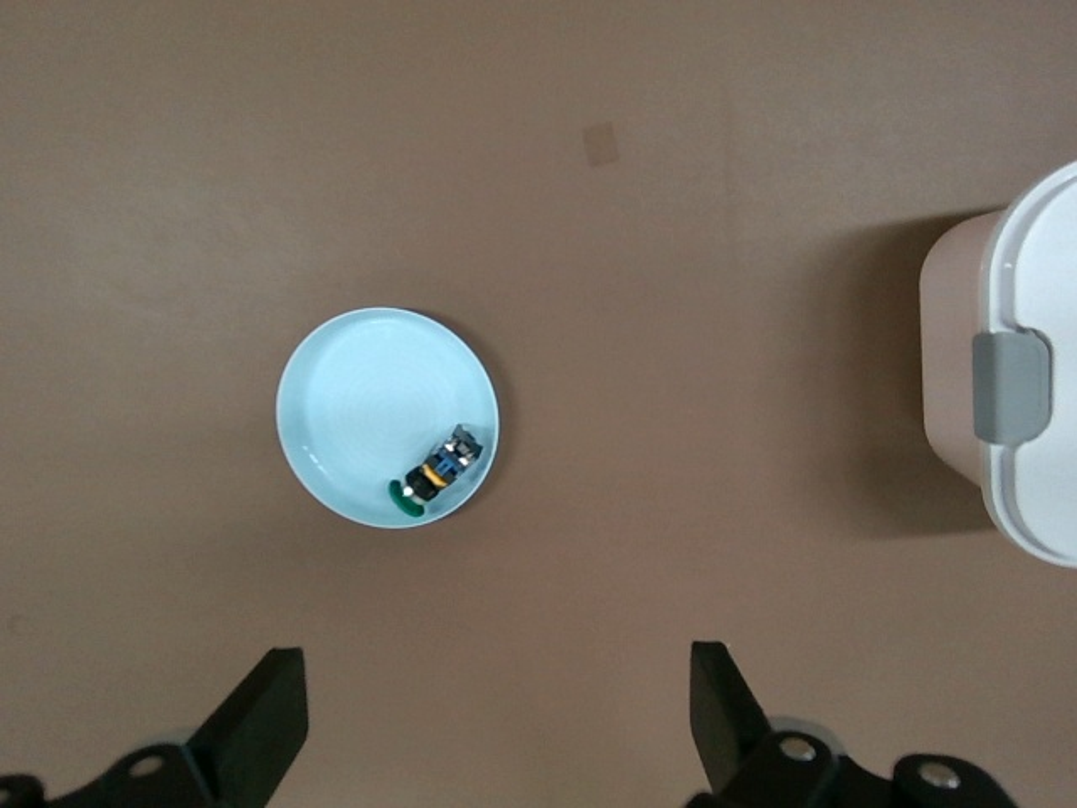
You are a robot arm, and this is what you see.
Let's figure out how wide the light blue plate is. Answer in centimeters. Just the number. 18.3
